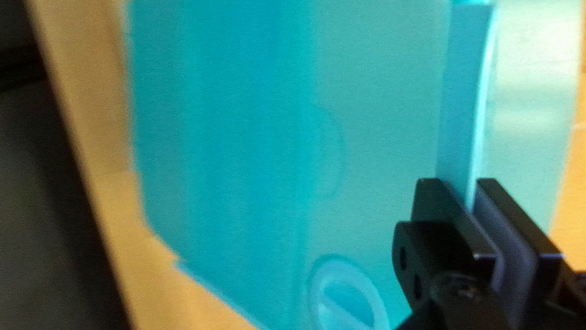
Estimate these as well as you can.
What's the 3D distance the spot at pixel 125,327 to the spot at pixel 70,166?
21.0 cm
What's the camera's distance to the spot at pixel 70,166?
63.7 cm
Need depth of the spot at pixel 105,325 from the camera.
66.0 cm
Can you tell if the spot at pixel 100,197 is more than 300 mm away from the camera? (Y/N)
Y
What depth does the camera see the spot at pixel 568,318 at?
11.8 cm
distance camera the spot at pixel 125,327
68.5 cm
